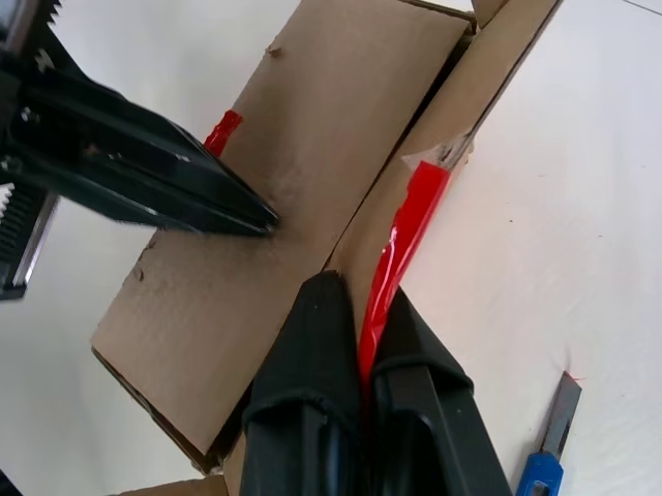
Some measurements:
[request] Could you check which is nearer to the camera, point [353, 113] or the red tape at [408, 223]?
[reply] The red tape at [408, 223] is nearer the lens.
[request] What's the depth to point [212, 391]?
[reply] It's about 10.9 centimetres away.
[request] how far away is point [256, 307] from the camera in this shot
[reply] Its depth is about 11.3 centimetres.
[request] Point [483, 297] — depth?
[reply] Roughly 20.9 centimetres from the viewpoint.
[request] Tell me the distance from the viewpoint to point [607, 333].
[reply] It's roughly 19.4 centimetres from the lens.
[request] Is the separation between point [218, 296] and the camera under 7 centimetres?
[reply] no
